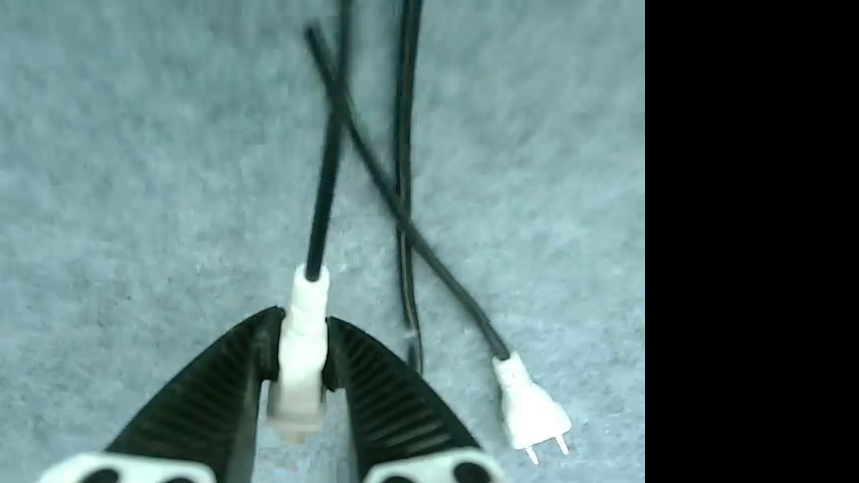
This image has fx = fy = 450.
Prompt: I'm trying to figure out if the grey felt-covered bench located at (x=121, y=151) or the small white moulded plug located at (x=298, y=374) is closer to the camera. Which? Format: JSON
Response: {"answer": "small white moulded plug"}

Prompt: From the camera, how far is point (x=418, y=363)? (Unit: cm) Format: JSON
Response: {"answer_cm": 17.8}

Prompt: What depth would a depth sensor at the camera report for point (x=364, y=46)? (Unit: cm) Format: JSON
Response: {"answer_cm": 12.8}

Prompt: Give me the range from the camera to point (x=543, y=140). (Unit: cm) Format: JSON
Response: {"answer_cm": 14.1}

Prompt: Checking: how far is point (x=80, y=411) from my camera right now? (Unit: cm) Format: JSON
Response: {"answer_cm": 19.4}

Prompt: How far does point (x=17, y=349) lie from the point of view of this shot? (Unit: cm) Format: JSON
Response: {"answer_cm": 18.0}

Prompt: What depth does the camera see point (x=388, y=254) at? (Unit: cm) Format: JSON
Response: {"answer_cm": 16.0}

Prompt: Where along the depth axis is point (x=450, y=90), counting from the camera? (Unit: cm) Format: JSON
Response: {"answer_cm": 13.4}

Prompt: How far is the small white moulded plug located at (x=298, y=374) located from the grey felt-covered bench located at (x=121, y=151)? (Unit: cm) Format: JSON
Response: {"answer_cm": 8.9}

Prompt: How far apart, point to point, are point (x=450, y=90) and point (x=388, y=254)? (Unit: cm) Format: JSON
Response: {"answer_cm": 5.7}

